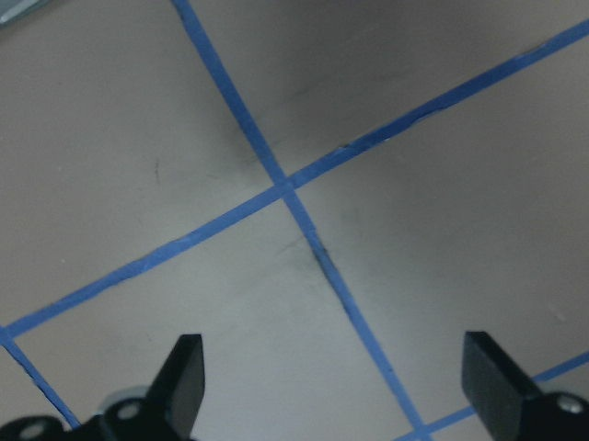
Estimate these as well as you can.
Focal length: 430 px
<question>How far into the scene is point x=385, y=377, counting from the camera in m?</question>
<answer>About 0.319 m.</answer>
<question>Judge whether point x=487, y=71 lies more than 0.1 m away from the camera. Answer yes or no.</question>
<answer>Yes.</answer>
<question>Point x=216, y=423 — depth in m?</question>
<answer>Close to 0.322 m.</answer>
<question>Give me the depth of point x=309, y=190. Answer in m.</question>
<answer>The depth is 0.284 m.</answer>
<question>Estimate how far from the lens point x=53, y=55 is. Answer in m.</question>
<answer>The depth is 0.262 m.</answer>
